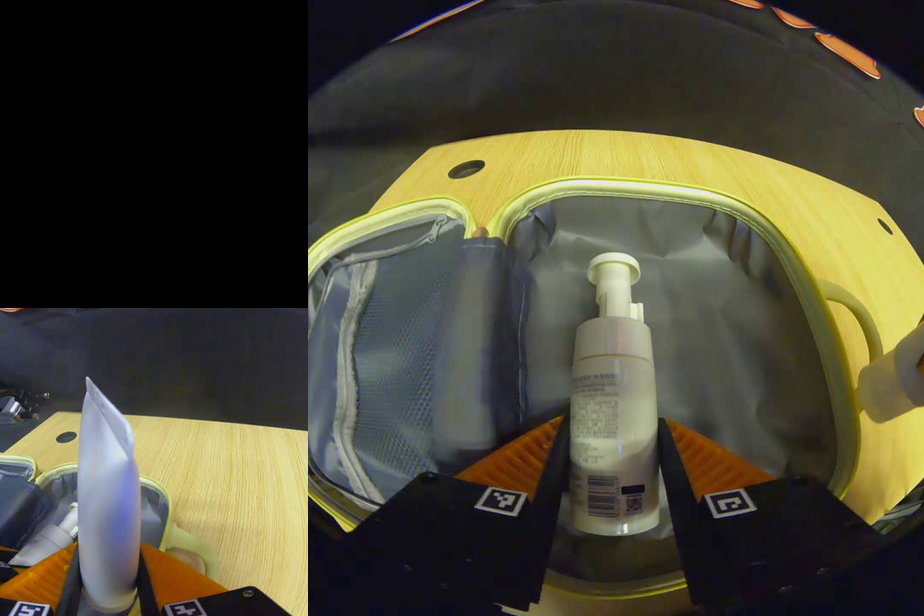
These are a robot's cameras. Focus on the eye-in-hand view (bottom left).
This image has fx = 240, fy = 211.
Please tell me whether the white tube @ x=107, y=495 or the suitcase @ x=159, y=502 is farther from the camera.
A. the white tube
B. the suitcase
B. the suitcase
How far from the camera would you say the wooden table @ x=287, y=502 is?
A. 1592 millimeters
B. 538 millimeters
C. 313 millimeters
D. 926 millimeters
C. 313 millimeters
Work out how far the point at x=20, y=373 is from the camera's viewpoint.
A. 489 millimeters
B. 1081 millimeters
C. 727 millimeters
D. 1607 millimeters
A. 489 millimeters
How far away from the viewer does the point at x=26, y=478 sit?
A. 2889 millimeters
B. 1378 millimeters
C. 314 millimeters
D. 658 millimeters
C. 314 millimeters
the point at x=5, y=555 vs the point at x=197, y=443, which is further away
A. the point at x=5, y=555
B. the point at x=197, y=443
B. the point at x=197, y=443
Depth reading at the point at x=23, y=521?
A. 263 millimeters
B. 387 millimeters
A. 263 millimeters
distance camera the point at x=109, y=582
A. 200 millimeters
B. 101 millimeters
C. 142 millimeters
B. 101 millimeters
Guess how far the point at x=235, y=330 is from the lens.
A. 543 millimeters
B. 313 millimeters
B. 313 millimeters
